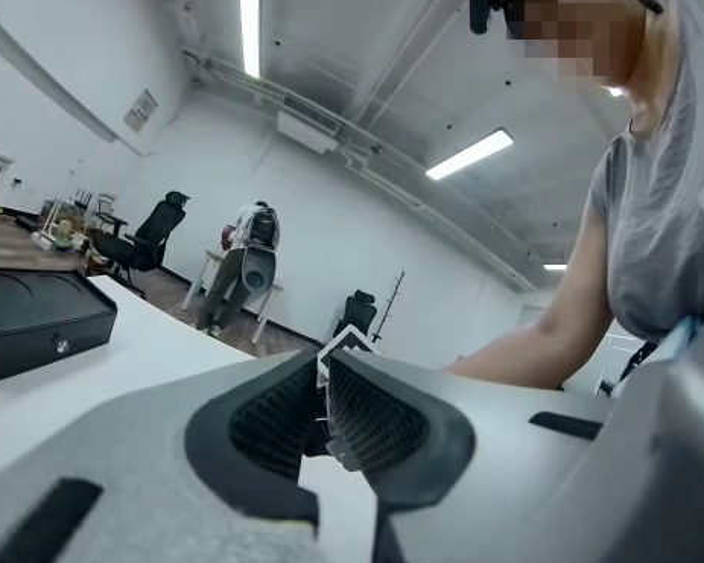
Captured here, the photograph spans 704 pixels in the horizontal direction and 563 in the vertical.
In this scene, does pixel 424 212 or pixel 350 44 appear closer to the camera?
pixel 350 44

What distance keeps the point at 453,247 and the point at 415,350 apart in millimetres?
2002

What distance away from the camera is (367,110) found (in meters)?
2.67

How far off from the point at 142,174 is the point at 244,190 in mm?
1670

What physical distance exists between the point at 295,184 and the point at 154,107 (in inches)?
95.79

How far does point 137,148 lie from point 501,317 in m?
7.40

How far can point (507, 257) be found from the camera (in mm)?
4534

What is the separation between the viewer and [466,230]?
4100mm

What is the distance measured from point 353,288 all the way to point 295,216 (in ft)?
4.65

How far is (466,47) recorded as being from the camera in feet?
4.56

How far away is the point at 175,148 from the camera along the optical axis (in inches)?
97.56

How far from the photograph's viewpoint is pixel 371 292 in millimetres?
3725

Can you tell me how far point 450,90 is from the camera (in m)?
1.96

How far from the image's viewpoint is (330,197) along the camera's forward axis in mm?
3380

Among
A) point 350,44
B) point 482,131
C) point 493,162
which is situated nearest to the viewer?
point 350,44

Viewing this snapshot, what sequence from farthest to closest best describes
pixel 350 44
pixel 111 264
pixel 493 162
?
1. pixel 493 162
2. pixel 350 44
3. pixel 111 264

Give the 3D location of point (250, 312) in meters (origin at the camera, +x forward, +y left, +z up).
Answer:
(3.135, 1.445, -0.485)

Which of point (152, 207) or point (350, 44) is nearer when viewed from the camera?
point (350, 44)

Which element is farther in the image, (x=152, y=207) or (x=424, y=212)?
(x=424, y=212)

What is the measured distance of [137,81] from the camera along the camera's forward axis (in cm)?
134.8

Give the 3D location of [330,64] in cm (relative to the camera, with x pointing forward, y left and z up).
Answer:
(200.4, 17.8, 257.1)

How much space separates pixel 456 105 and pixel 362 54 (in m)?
1.25

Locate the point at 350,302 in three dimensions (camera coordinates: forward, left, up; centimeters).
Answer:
(344.1, 2.0, -30.6)
